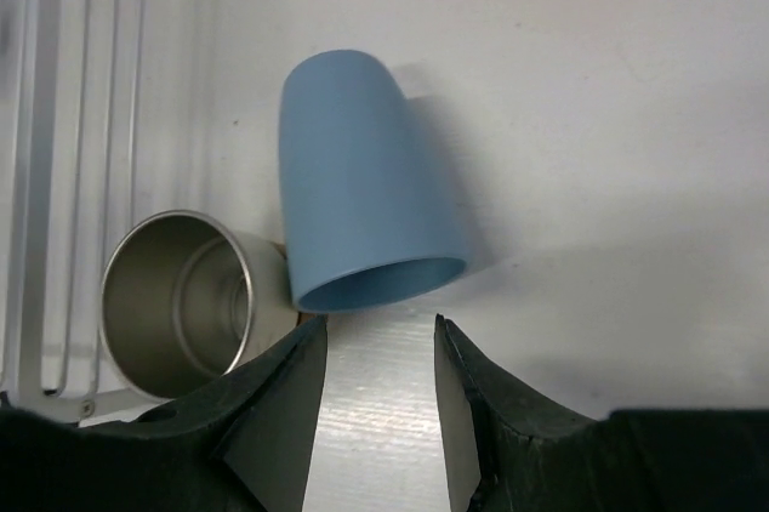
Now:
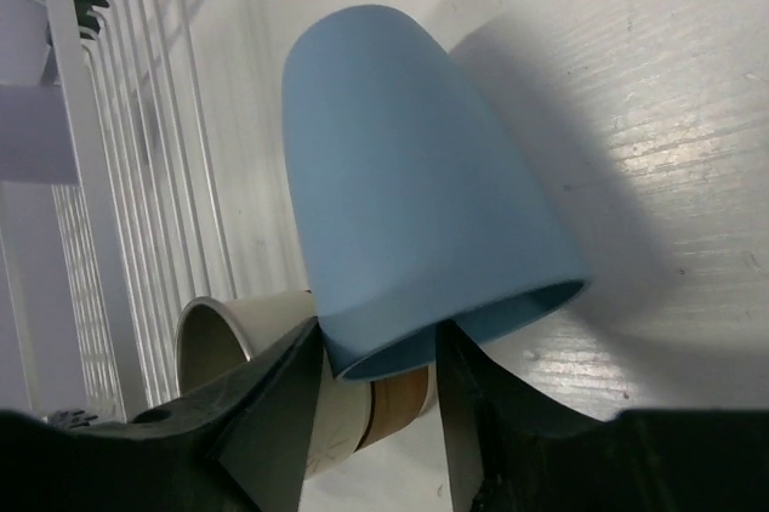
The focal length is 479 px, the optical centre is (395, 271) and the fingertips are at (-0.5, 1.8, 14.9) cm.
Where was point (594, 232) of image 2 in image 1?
[470, 235]
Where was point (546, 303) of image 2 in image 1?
[442, 277]
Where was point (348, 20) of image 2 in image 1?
[347, 60]
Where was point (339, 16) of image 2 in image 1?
[339, 55]
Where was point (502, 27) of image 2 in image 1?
[434, 101]
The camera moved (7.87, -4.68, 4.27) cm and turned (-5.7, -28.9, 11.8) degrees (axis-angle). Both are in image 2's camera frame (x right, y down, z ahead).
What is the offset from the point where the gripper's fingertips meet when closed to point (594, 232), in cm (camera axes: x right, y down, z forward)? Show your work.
Match in image 1: (470, 235)
Lens distortion: small
Without the rotation = (470, 235) rotated by (5.7, 28.9, -11.8) degrees = (750, 123)
Shift in x = 750 - 594 = 156 px
Pixels from centre = 750 - 395 = 355 px
Depth = (focal length · move right - pixels from centre · move ahead) / shift = (479 · 7.87 - 355 · 4.27) / 156 = (3769.73 - 1515.85) / 156 = 2253.88 / 156 = 14.4 cm
Right of the camera = (x - centre x) · depth / focal length = (594 - 395) · 14.4 / 479 = 6.0 cm
Down from the camera = (y - centre y) · depth / focal length = (232 - 271) · 14.4 / 479 = -1.2 cm
Offset = (right, down, depth) - fingertips = (6.0, -1.2, 14.4) - (-0.5, 1.8, 14.9) = (6.5, -3.0, -0.5) cm
Between the fingers? no
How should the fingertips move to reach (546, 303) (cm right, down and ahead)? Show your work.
Match in image 1: (442, 277)
Lens distortion: small
Without the rotation = (442, 277) rotated by (5.7, 28.9, -11.8) degrees = (718, 184)
Shift in x = 718 - 546 = 172 px
Pixels from centre = 718 - 395 = 323 px
Depth = (focal length · move right - pixels from centre · move ahead) / shift = (479 · 7.87 - 323 · 4.27) / 172 = (3769.73 - 1379.21) / 172 = 2390.52 / 172 = 13.9 cm
Right of the camera = (x - centre x) · depth / focal length = (546 - 395) · 13.9 / 479 = 4.4 cm
Down from the camera = (y - centre y) · depth / focal length = (303 - 271) · 13.9 / 479 = 0.9 cm
Offset = (right, down, depth) - fingertips = (4.4, 0.9, 13.9) - (-0.5, 1.8, 14.9) = (4.9, -0.9, -1.0) cm
Between the fingers? maybe
